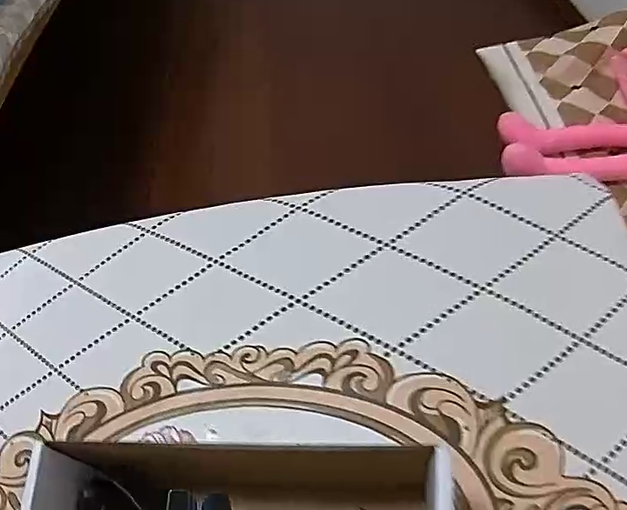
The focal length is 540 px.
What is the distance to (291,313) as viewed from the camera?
0.31 m

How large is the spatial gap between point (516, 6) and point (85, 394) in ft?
4.54

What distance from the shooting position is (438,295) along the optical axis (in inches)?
11.69

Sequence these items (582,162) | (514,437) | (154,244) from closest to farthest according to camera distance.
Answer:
(514,437) → (154,244) → (582,162)

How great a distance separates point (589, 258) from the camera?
11.53 inches

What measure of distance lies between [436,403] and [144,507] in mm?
153

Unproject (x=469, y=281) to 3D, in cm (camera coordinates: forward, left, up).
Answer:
(29.9, -8.9, -1.2)

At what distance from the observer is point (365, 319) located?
0.30 metres

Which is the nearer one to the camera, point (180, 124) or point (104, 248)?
point (104, 248)

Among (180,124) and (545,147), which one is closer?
(545,147)

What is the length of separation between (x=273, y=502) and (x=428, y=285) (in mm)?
146

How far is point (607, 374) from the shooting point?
0.25 meters

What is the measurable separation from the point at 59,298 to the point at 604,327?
35.2cm

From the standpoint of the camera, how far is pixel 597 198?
0.32 meters

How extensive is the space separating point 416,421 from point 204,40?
1.33 metres

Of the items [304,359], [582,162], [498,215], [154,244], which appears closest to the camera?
[304,359]

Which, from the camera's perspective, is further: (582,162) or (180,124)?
(180,124)

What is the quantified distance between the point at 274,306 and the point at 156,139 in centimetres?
95.0

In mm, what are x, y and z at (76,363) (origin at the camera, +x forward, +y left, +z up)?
(315, 151, -67)

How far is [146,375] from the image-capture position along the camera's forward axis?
0.987 feet

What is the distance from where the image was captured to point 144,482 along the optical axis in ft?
0.74

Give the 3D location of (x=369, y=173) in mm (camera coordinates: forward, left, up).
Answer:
(980, -105, 150)

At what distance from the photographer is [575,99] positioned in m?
0.67
